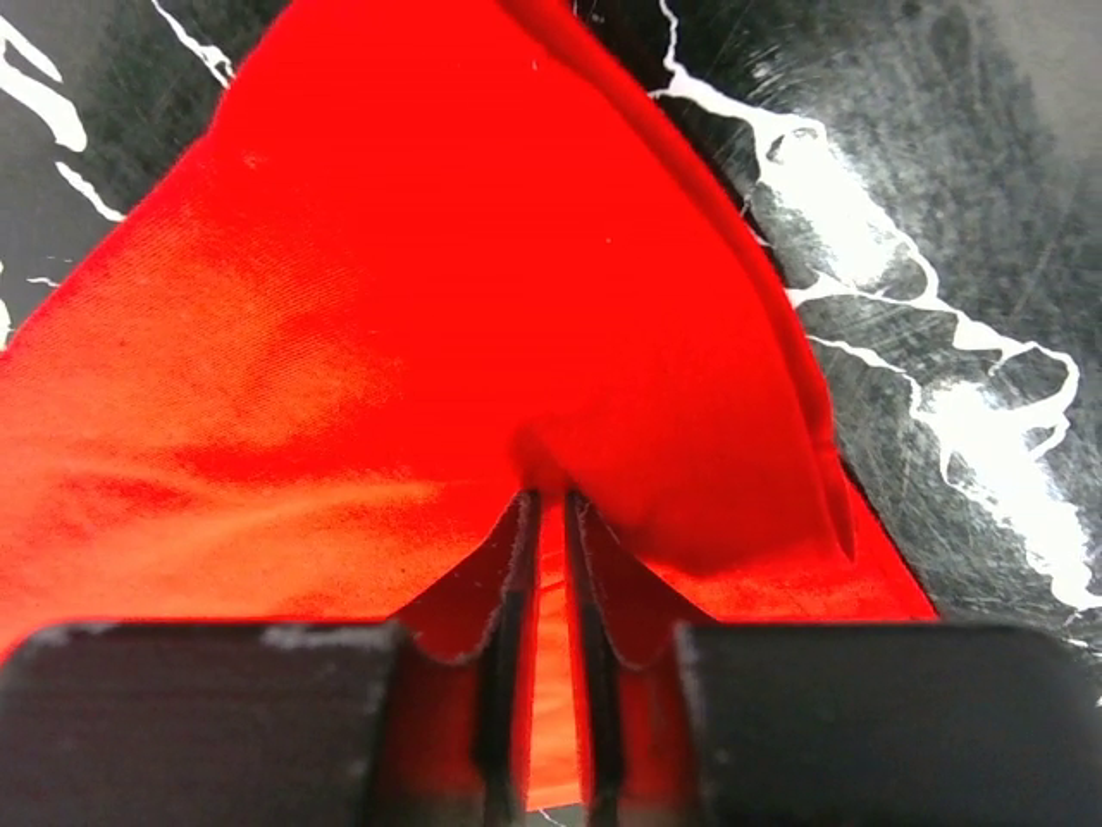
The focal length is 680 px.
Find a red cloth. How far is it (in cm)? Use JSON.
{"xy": [441, 276], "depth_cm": 11.8}
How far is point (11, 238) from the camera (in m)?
0.130
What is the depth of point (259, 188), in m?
0.111
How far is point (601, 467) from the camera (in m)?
0.142
